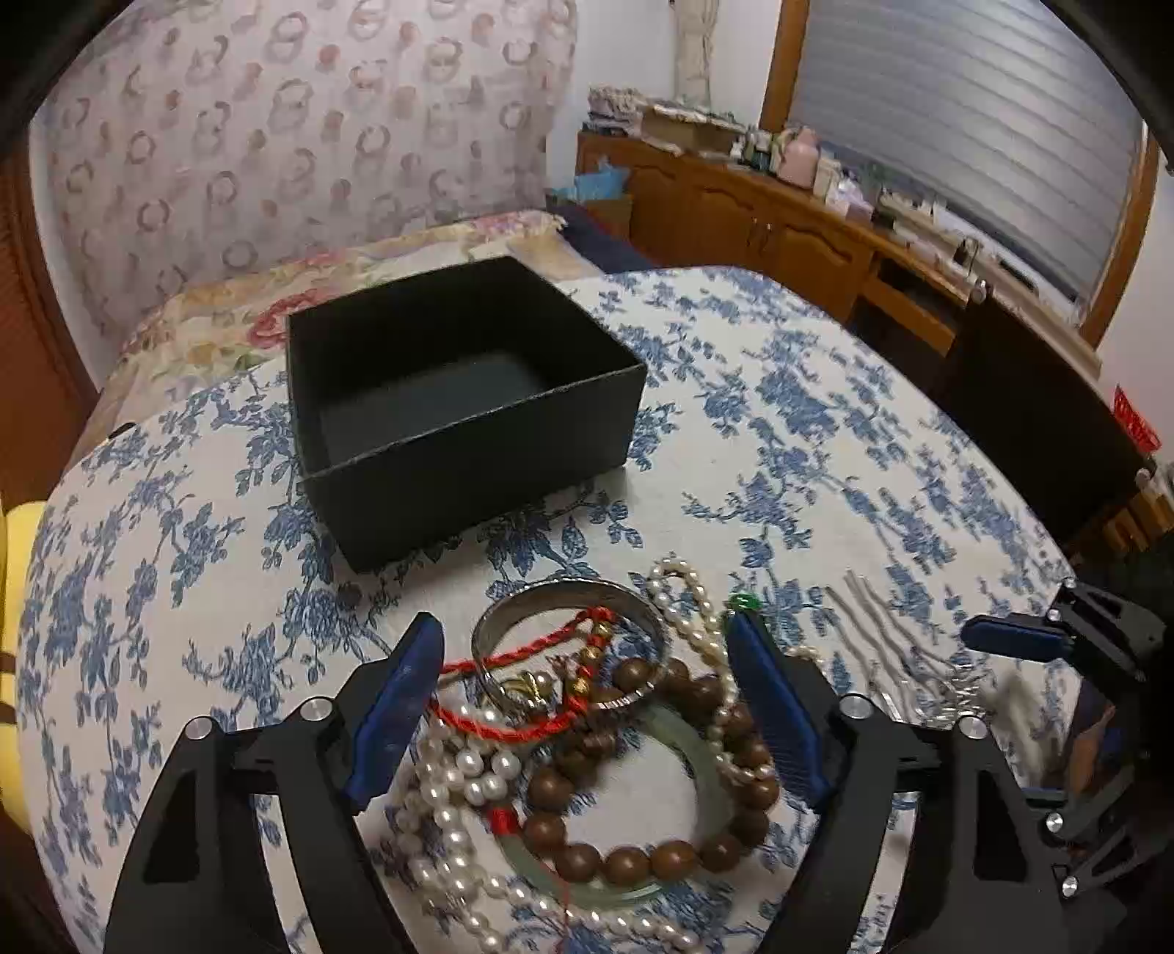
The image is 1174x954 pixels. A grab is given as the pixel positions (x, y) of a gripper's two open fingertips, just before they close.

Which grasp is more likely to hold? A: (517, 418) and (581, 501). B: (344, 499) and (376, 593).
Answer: A

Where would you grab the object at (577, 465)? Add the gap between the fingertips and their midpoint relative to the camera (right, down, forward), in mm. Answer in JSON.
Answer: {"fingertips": [[269, 451], [354, 413]], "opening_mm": 43, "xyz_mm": [-120, -30, 170]}

